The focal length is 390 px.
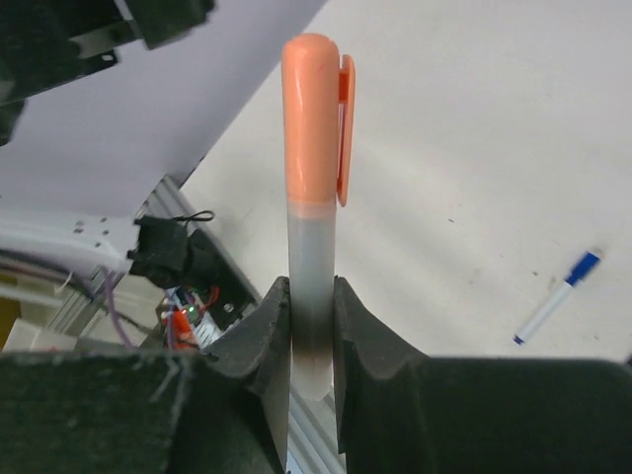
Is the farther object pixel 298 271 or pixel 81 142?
pixel 81 142

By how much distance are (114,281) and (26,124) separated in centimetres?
33.4

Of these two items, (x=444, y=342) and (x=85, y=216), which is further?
(x=85, y=216)

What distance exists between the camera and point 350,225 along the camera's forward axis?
1.673ft

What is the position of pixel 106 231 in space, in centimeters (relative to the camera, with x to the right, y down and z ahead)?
(-26.4, -1.0, 47.6)

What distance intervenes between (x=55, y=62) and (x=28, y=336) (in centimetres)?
75.8

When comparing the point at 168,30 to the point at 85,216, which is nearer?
the point at 168,30

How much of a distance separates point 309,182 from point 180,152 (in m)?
0.780

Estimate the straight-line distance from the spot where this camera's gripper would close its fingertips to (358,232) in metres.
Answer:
0.354

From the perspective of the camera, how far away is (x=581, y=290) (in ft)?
1.131

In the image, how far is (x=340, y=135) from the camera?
10.3 centimetres

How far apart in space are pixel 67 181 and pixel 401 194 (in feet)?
2.032

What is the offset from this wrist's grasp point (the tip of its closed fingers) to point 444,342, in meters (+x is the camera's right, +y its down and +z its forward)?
(0.132, 0.087, 0.243)

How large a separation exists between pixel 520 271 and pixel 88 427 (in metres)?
0.412

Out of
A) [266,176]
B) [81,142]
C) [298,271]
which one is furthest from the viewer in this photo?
[81,142]

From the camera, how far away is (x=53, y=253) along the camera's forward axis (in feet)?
1.508

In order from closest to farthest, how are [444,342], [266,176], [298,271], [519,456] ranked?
1. [519,456]
2. [298,271]
3. [444,342]
4. [266,176]

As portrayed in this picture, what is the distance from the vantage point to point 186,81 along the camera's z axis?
0.736 metres

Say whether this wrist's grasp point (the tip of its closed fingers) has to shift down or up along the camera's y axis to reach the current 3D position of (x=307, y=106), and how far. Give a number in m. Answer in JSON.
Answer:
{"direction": "up", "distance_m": 0.050}

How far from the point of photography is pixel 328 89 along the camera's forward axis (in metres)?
0.094

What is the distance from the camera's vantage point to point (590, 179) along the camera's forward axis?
1.229ft

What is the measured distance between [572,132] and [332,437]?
1.359 ft

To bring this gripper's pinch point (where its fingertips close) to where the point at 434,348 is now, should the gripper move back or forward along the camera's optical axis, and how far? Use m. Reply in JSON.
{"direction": "forward", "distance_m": 0.246}

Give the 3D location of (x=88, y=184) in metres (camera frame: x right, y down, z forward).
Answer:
(-0.444, -0.108, 0.738)

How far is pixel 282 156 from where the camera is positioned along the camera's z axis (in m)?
0.634

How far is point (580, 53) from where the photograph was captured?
16.81 inches

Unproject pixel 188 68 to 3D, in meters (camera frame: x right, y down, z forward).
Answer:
(-0.246, -0.326, 0.726)
